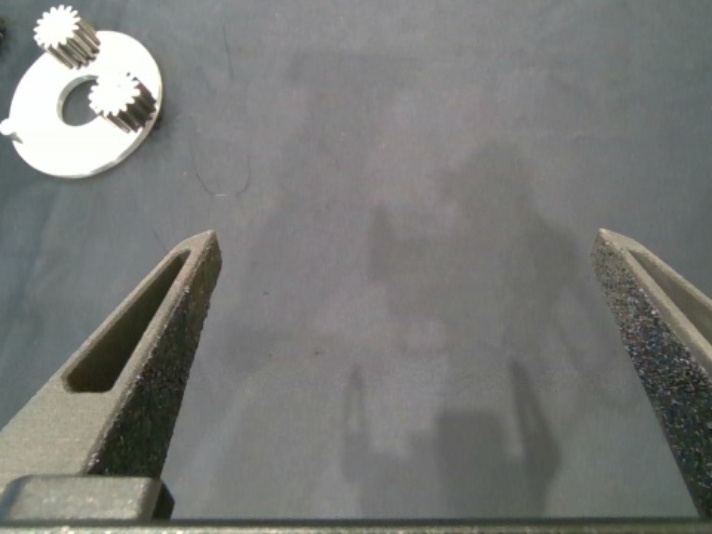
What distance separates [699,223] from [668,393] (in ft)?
0.83

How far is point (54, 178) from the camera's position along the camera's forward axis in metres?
0.39

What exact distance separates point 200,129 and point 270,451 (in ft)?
0.79

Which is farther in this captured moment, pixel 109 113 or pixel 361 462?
pixel 109 113

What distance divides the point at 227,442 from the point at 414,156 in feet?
0.74

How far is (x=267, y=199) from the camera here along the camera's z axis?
1.132 feet

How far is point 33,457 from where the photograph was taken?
6.7 cm

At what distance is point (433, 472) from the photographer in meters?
0.28

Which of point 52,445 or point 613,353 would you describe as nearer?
point 52,445

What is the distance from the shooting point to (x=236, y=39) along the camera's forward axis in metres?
0.39

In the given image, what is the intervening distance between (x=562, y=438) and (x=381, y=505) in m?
0.11

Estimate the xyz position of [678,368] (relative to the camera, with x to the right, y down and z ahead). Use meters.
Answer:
(0.059, 0.019, 0.087)

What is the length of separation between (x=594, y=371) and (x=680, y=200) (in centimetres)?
12.1

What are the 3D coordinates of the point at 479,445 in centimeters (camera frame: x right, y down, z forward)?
(7.2, 10.5, 28.0)

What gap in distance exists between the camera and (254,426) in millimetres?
306

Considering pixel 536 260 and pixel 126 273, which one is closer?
pixel 536 260

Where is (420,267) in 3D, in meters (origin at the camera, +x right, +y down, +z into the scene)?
(0.042, 0.001, 0.313)

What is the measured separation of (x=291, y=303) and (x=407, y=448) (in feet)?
0.39

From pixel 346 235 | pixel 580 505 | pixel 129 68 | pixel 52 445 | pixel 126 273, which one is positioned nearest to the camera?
pixel 52 445

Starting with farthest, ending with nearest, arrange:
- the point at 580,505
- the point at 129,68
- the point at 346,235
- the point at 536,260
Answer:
1. the point at 129,68
2. the point at 346,235
3. the point at 536,260
4. the point at 580,505

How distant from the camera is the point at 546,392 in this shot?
281 millimetres

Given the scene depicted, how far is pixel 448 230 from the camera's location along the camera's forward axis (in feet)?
1.04

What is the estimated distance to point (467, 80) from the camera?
34.1 centimetres
